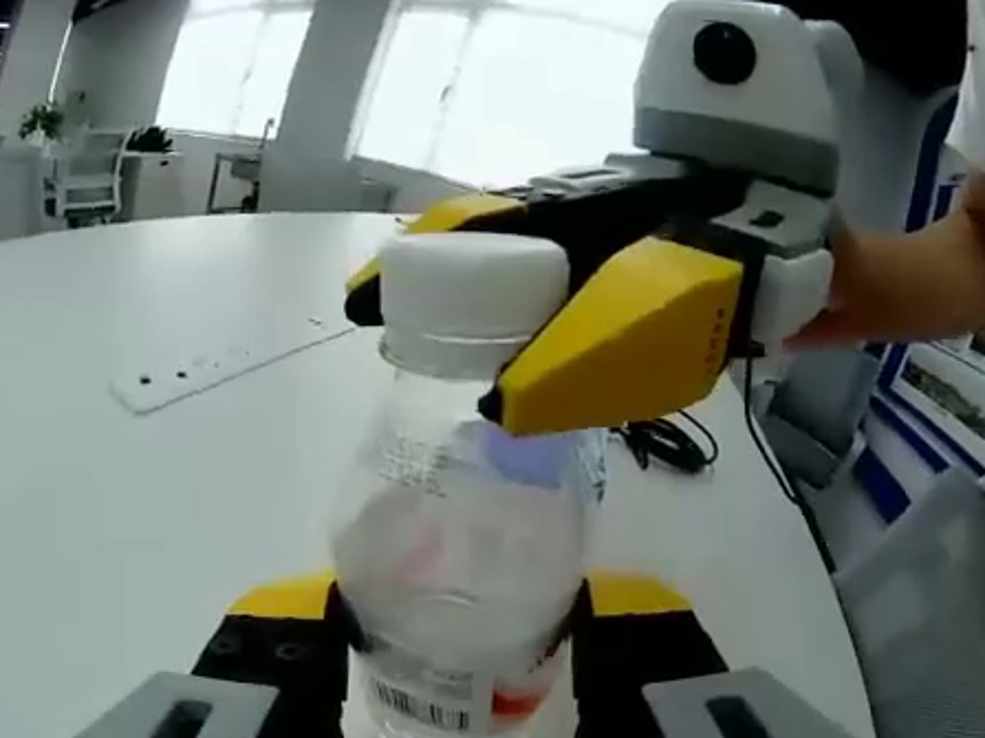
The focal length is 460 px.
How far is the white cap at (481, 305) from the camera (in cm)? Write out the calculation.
Real span ~ 3.0 cm
Opposite edges: (382, 305), (560, 305)
Apparent span = 560 - 382 = 178 px
Distance = focal length * real span / apparent span = 460 * 3.0 / 178 = 7.8 cm
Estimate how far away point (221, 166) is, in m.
2.699
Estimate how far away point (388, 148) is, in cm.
266.9
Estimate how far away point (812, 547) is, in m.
0.347
